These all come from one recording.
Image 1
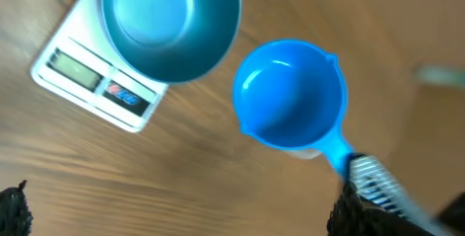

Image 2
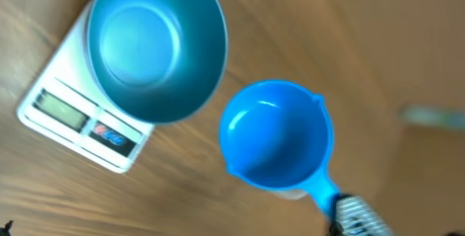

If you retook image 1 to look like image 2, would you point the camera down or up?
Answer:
Up.
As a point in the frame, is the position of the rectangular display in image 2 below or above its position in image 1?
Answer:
Below.
